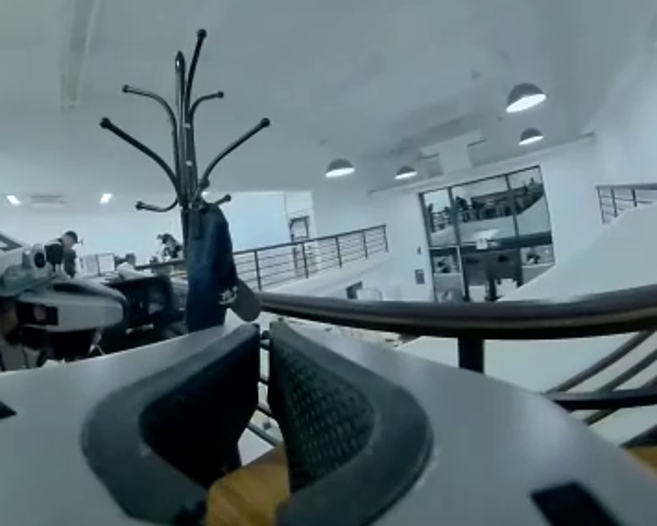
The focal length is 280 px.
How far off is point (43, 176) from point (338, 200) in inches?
241.19

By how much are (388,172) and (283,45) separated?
4735 millimetres

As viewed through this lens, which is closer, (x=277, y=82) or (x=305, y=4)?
(x=305, y=4)

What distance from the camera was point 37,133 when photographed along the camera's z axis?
237.7 centimetres

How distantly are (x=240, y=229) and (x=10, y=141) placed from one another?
4.436 meters

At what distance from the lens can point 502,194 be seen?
6.445 meters

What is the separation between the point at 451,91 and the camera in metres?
4.335

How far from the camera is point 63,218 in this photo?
3648 mm

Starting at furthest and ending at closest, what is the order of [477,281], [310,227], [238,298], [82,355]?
1. [477,281]
2. [310,227]
3. [238,298]
4. [82,355]

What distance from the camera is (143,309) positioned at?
0.823 metres

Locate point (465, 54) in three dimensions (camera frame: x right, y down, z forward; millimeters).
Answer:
(2212, -2868, 3326)

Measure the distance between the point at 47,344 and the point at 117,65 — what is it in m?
3.717

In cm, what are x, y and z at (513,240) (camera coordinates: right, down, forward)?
(447.6, -33.5, 649.3)

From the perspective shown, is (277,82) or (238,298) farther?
(277,82)

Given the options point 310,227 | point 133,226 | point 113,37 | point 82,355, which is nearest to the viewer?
point 82,355

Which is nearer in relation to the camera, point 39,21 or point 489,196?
point 39,21

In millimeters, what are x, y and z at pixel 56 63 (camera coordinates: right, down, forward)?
(-2862, -2003, 1551)

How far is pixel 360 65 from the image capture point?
3320mm

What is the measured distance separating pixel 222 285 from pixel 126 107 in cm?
408.1

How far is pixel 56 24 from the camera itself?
1132 mm

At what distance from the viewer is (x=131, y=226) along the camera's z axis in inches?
174.72

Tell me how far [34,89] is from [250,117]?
3301mm

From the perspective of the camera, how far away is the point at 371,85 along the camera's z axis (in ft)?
12.625
